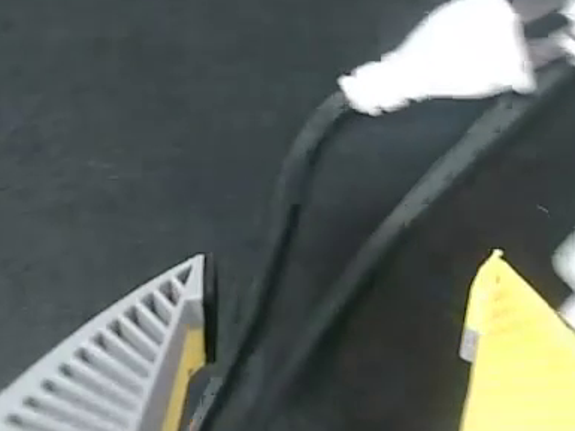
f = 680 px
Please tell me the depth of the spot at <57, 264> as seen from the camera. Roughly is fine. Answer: 17 centimeters
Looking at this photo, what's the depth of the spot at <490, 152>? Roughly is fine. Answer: 17 centimeters
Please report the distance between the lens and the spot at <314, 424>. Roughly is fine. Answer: 17 centimeters
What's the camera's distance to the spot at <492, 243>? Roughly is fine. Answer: 17 centimeters
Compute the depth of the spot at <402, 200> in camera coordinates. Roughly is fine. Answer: 17 centimeters
